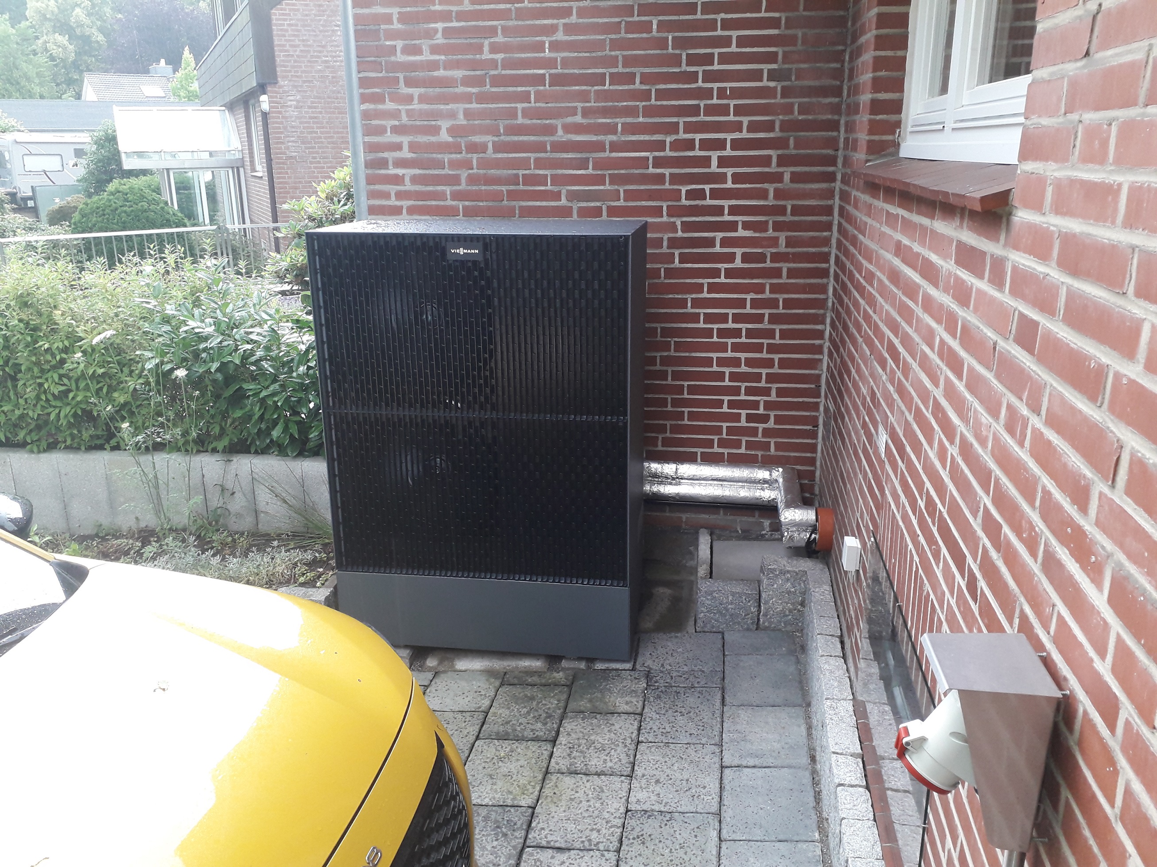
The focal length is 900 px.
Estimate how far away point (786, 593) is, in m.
3.54
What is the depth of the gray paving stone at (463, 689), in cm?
341.7
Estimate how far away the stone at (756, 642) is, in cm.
352.3
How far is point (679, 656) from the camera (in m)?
3.44
